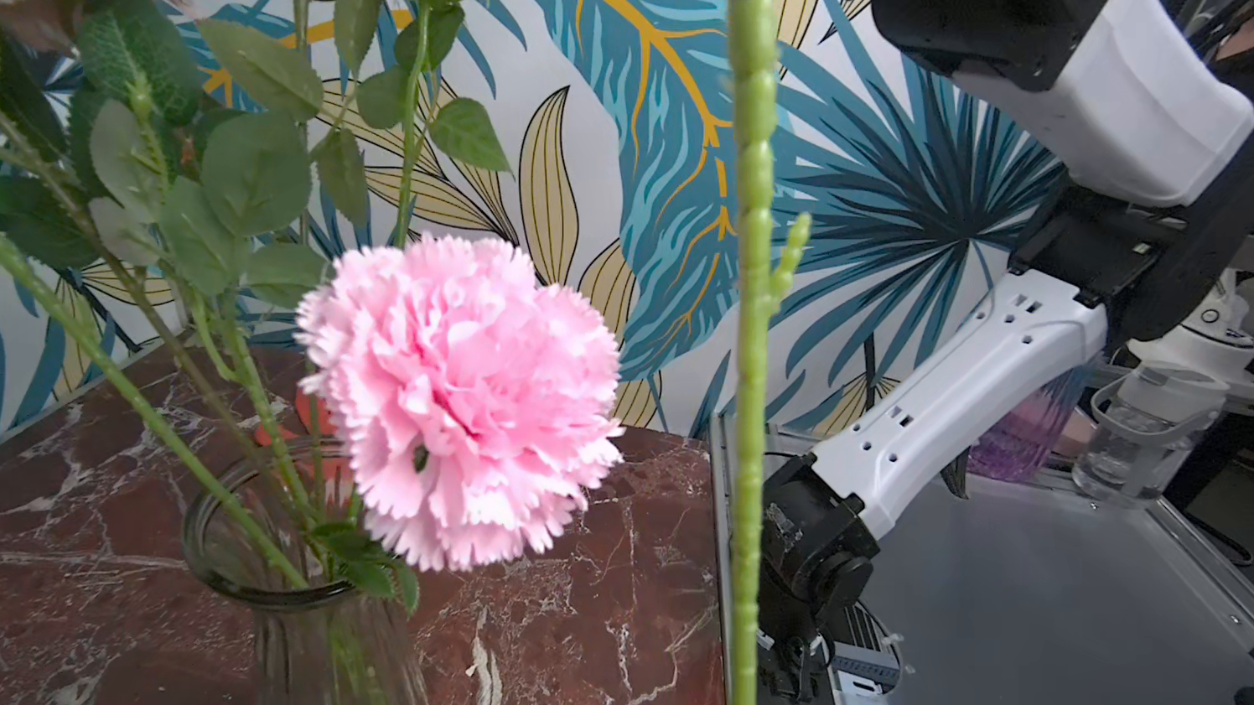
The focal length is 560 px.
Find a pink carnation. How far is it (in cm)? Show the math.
Pixel: (463, 381)
Edges: (430, 236), (500, 560)
Apparent size = sqrt((500 - 430)^2 + (560 - 236)^2) = 331 px
Physical size ≈ 7.0 cm
Depth = focal length * physical size / apparent size = 560 * 7.0 / 331 = 11.8 cm
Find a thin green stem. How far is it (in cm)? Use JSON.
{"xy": [424, 10], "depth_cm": 28.2}
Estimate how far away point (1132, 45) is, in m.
0.256
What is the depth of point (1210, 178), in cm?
31.8
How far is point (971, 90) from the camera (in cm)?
26.6
